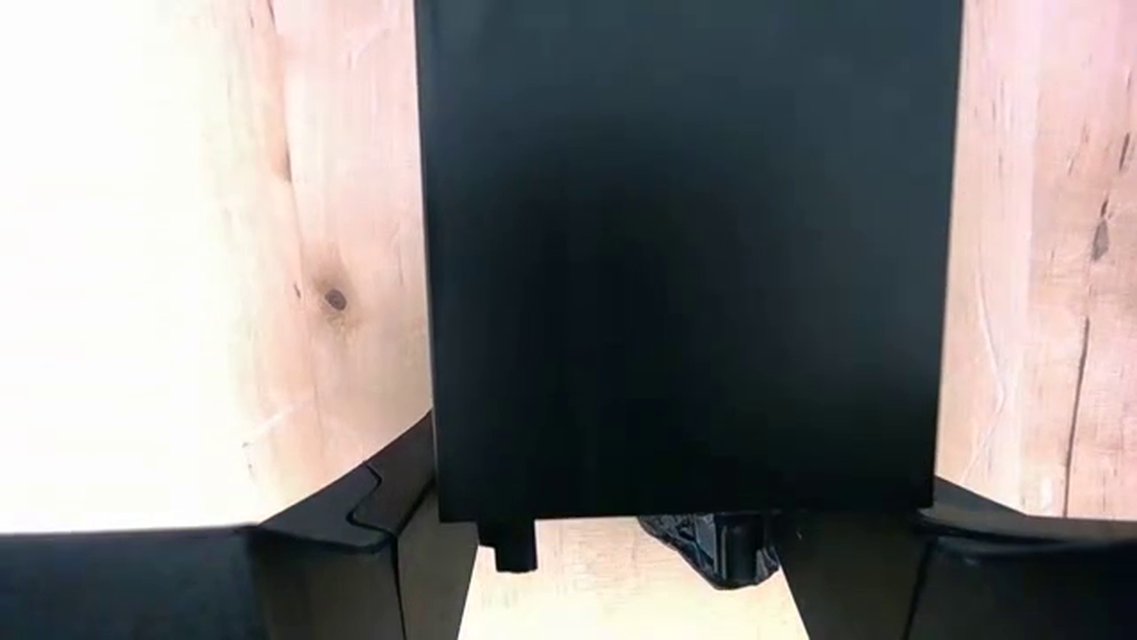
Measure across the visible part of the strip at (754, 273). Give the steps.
Physical size ≈ 5.7 cm
Opposite edges: (429, 273), (946, 273)
Size in pixels = 946 - 429 = 517 px
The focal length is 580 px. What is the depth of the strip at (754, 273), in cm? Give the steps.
Depth = focal length × physical size / size in pixels = 580 × 5.7 / 517 = 6.4 cm
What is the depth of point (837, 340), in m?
0.06
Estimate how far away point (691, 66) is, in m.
0.06
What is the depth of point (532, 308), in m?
0.06
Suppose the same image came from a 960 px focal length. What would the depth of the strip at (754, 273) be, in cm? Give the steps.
Depth = focal length × physical size / size in pixels = 960 × 5.7 / 517 = 10.6 cm
